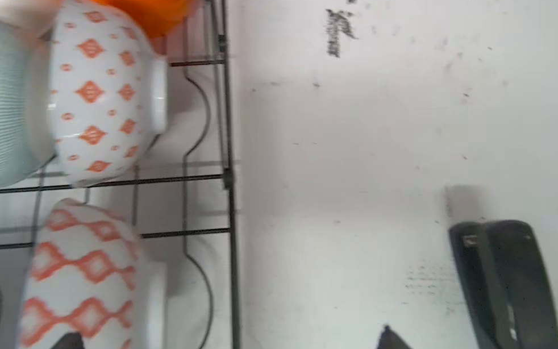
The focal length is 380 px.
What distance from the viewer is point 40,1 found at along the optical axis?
268 millimetres

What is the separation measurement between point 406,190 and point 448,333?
92 mm

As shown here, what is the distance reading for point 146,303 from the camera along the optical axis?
189mm

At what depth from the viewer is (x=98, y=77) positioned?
7.45 inches

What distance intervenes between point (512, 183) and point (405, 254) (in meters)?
0.098

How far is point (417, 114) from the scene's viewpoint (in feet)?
1.061

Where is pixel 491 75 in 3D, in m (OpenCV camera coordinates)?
(0.173, -0.079, 0.338)

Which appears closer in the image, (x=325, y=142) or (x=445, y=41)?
(x=325, y=142)

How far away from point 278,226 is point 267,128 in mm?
74

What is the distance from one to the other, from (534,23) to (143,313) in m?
0.382

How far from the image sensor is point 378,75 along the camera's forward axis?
0.331 metres

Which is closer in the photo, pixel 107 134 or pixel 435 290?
pixel 107 134

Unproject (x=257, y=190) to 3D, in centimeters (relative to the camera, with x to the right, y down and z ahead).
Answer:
(-1.9, 1.0, 29.7)

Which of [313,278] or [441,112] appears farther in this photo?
[441,112]

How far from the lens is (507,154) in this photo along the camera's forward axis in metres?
0.319

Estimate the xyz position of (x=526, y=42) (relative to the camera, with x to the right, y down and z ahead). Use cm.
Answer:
(20.8, -10.8, 34.9)

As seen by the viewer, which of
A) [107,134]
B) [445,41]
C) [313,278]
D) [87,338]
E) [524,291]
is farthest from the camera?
[445,41]

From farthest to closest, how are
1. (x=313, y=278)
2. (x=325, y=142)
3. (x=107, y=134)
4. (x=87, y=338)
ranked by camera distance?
1. (x=325, y=142)
2. (x=313, y=278)
3. (x=107, y=134)
4. (x=87, y=338)

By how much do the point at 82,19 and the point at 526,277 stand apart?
0.942ft

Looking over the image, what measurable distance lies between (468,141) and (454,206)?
0.051m

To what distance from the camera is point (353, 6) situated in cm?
34.8

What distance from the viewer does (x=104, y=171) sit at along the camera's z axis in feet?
0.715

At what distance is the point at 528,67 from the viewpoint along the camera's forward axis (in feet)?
1.124
